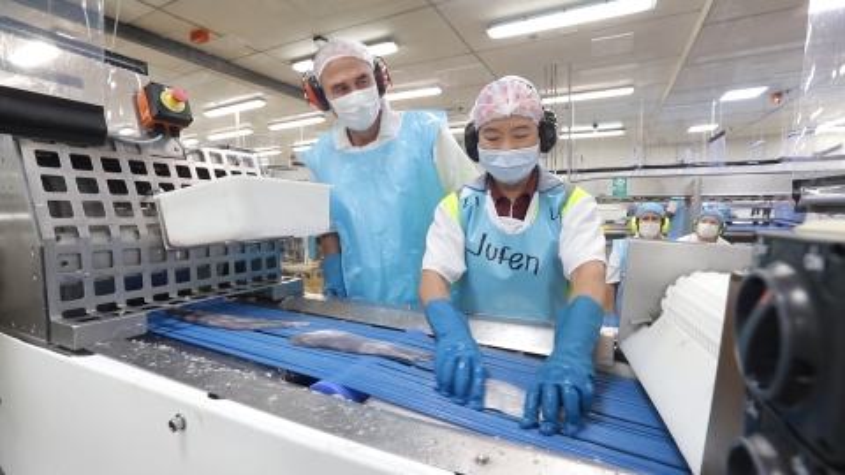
What is the depth value of the blue face mask at pixel (509, 162), in centimeters? Return JSON.
Answer: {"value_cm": 125.6}
How far away from the viewer does point (73, 393) sit, in centimeters? Return JSON.
Answer: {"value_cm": 81.0}
Less than 200 cm between the lens and the white plastic bin at pixel (243, 211)? Return JSON.
Answer: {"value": true}
The perforated metal panel at pixel (131, 234) is less than 220 cm from camera, true? Return JSON.
Answer: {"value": true}
Calculate the distance from the blue face mask at pixel (509, 162) to the white plastic bin at pixel (243, 211). [centimeters] Return JSON.
Answer: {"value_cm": 69.0}
Does point (837, 257) lie farther from the camera than point (127, 252)? Return JSON.
Answer: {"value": false}
